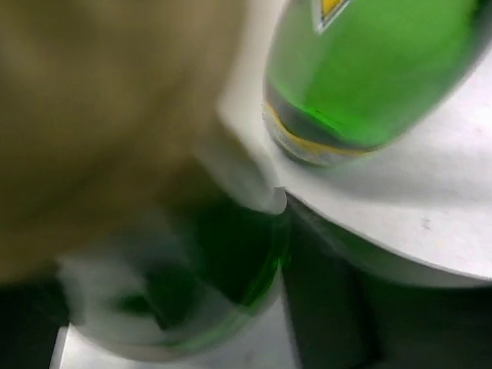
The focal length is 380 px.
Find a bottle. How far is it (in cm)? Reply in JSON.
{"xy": [392, 15], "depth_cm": 9.7}
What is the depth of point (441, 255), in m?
0.181
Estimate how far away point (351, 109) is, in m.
0.129
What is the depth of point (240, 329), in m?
0.170
